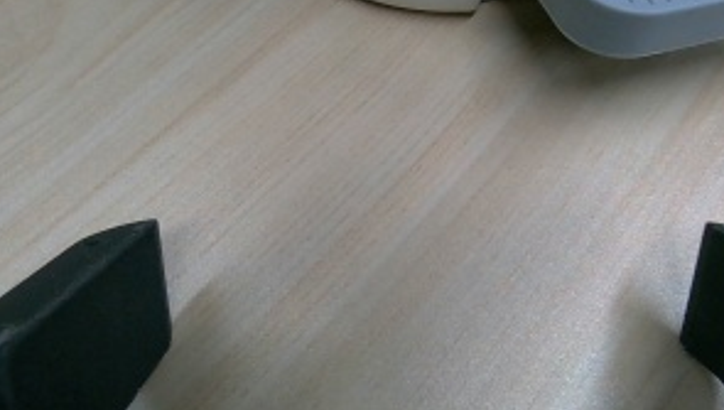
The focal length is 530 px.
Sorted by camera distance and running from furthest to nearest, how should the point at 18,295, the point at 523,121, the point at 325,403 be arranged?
1. the point at 523,121
2. the point at 325,403
3. the point at 18,295

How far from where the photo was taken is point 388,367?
3.72 inches

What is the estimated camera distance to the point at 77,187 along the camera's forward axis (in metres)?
0.113

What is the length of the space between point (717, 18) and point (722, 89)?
31 millimetres

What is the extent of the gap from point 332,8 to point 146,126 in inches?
2.11

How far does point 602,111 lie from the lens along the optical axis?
11.8 centimetres

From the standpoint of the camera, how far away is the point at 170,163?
11.5cm

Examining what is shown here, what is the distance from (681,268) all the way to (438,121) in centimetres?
5.7

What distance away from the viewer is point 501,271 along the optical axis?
0.334 ft

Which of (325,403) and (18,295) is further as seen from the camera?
(325,403)

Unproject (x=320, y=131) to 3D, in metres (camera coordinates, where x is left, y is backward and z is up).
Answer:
(0.009, -0.117, 0.016)

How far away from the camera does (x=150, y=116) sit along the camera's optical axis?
12.0cm

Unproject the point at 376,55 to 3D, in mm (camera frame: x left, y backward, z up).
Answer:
(-4, -127, 36)

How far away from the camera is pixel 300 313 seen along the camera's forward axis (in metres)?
0.099

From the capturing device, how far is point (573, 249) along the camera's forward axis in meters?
0.103

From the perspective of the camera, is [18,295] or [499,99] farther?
[499,99]

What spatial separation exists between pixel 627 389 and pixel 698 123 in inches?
2.47

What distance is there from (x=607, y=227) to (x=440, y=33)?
60mm

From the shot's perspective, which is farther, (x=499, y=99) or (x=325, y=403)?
(x=499, y=99)

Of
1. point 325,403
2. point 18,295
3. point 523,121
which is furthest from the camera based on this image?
point 523,121

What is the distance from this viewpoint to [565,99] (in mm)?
120

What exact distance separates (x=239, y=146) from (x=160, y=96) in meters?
0.024

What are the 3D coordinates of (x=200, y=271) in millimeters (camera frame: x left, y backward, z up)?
(31, -104, -13)
